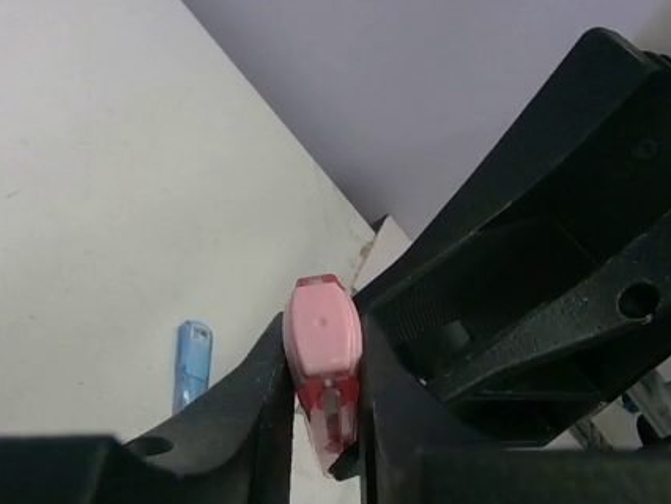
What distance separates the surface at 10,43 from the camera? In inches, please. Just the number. 19.8
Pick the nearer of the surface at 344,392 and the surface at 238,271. surface at 344,392
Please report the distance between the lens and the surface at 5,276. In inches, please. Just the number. 15.6
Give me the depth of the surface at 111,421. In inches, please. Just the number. 15.7
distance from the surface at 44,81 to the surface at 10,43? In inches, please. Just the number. 1.5
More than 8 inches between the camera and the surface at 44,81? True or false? true
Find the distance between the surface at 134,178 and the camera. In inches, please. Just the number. 20.9
